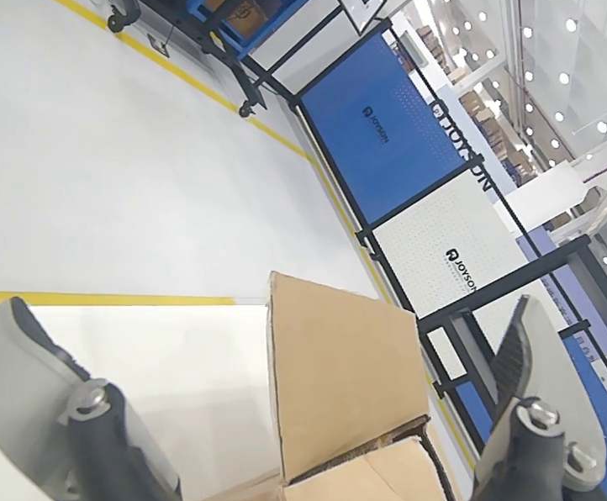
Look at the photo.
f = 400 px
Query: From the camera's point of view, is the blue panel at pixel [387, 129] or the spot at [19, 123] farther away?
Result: The blue panel at pixel [387, 129]
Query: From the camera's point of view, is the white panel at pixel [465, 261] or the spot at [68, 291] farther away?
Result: The white panel at pixel [465, 261]
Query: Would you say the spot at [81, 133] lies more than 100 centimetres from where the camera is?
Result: Yes
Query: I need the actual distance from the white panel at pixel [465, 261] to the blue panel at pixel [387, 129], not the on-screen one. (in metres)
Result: 1.312 metres
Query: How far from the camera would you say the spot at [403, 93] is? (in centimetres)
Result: 345.6 centimetres
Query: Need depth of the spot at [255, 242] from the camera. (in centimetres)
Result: 203.1 centimetres
